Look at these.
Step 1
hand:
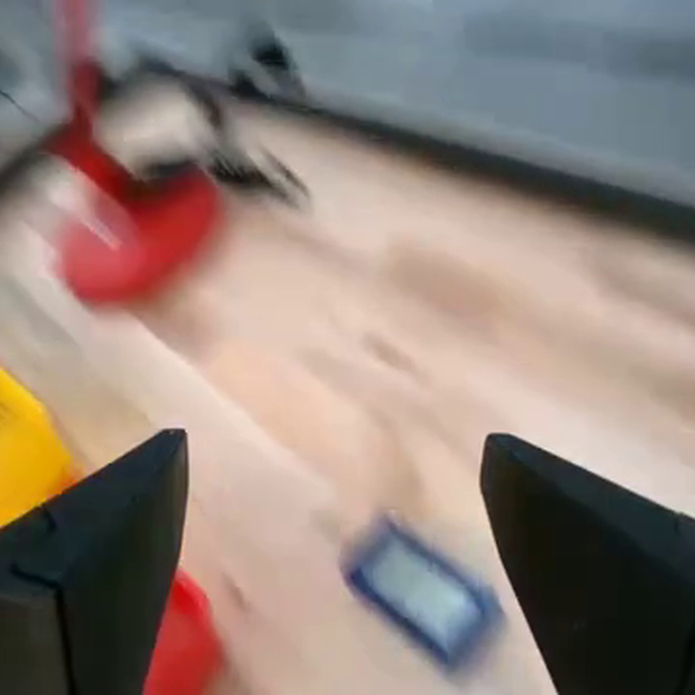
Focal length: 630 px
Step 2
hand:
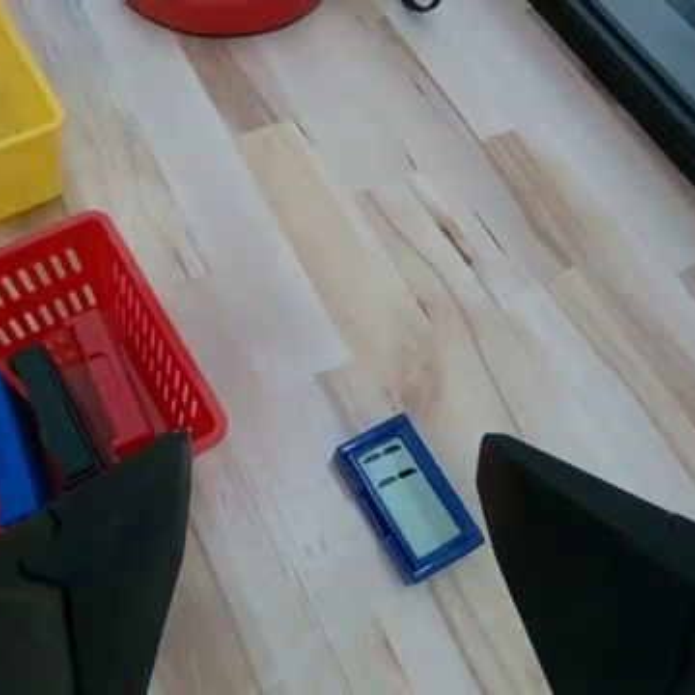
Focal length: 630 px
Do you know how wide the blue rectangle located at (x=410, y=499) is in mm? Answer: 36 mm
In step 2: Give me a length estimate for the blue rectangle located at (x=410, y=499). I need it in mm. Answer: 61 mm
